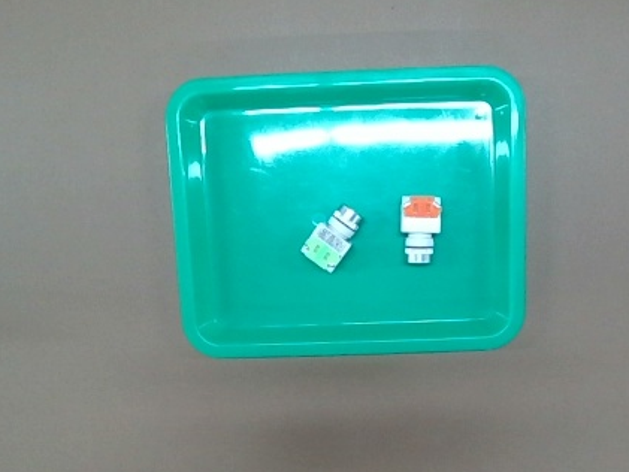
The real-world width of the green tray located at (271, 151) is close to 33.0cm.
From the lens, the green tray located at (271, 151) is about 56.4cm away.
